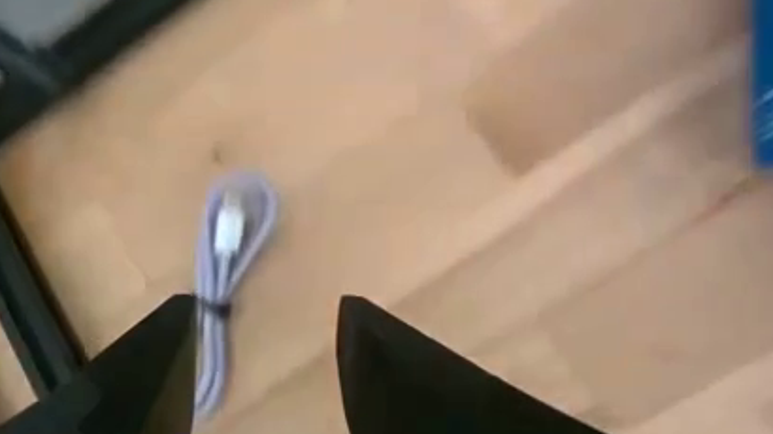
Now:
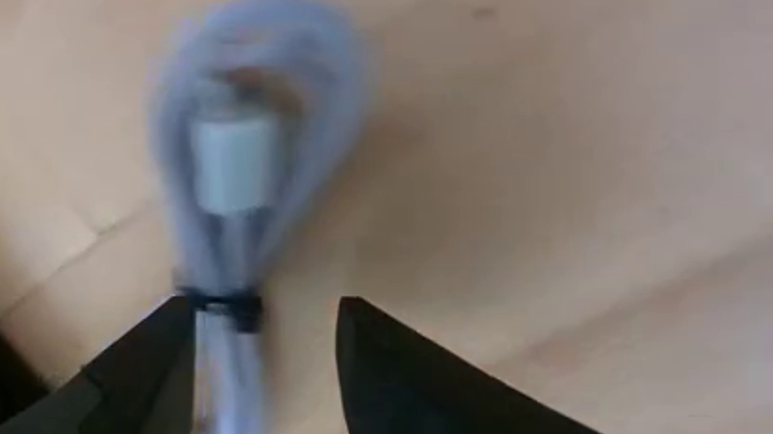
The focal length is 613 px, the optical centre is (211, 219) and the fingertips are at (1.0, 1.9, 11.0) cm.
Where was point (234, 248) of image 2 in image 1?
[222, 274]
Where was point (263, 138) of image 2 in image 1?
[240, 220]
